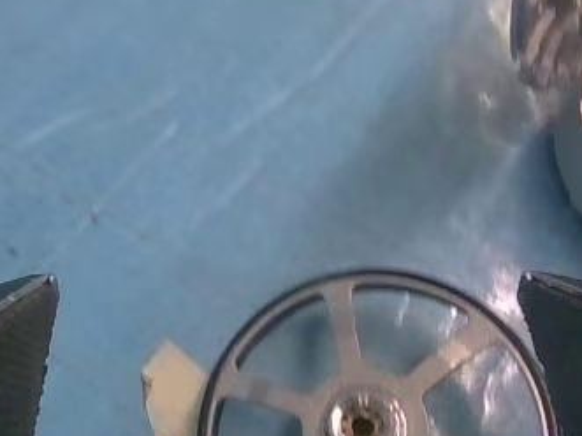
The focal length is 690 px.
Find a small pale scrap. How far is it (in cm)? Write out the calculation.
Pixel: (173, 380)
Opposite edges: (148, 412), (197, 412)
Size in pixels = 197 - 148 = 49 px
True size: about 1.3 cm
Depth = focal length * true size / size in pixels = 690 * 1.3 / 49 = 18.3 cm
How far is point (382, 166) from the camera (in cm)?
21.7
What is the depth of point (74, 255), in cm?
21.0
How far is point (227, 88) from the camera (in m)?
0.235
